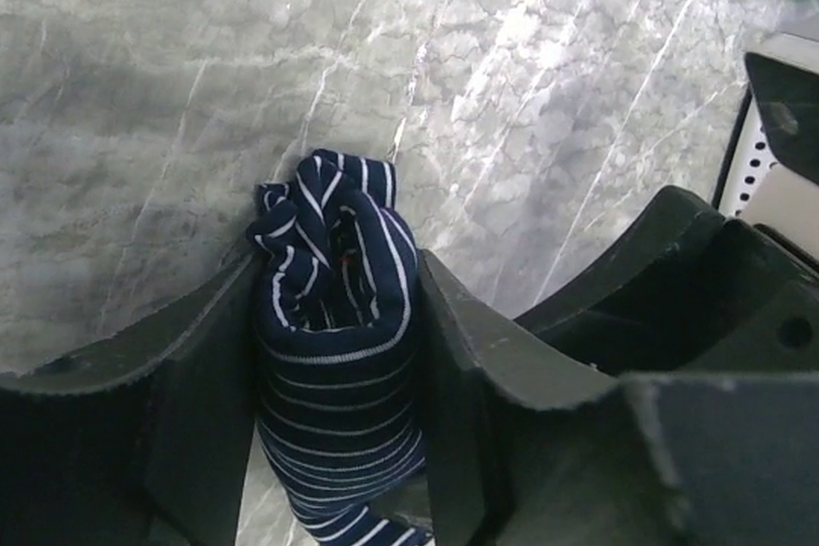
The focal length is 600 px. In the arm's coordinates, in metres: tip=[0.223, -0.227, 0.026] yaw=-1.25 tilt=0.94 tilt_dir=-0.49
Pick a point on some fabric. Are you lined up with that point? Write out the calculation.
Fabric: at (337, 284)
Spot straight below the gripper: (298, 241)
Error right in the image ≈ -0.008 m, ignoring height (the point only appears right of the landing spot because of the viewpoint)
Error up in the image ≈ -0.002 m
Image right, in the arm's axes = (cos(yaw), sin(yaw)) = (cos(-1.25), sin(-1.25)) = (0.315, -0.949)
Image up, in the arm's axes = (-sin(yaw), cos(yaw)) = (0.949, 0.315)
Move = error right * image right + error up * image up = -0.008 * (0.315, -0.949) + (-0.002) * (0.949, 0.315) = (-0.004, 0.007) m
Target = tip + move = (0.223, -0.227) + (-0.004, 0.007) = (0.219, -0.220) m
Length of the move = sqrt((-0.004)^2 + 0.007^2) = 0.008 m
Lined up (within 0.02 m)? 0.008 < 0.02, so yes
